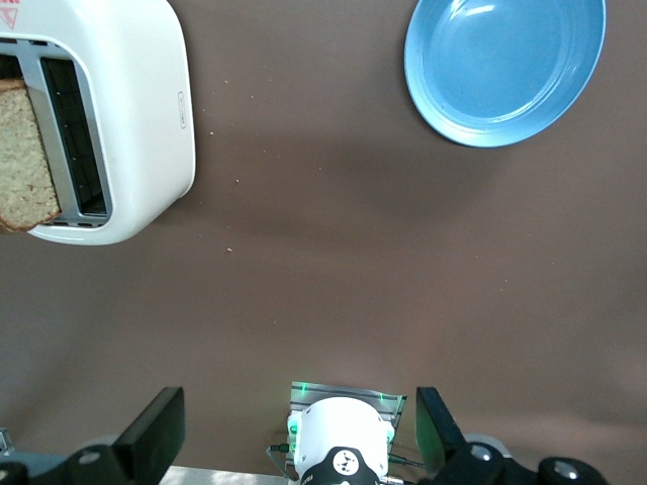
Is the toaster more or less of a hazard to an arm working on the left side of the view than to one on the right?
more
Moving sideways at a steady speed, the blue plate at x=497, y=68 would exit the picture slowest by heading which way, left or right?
left
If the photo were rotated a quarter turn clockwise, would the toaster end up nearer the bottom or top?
top
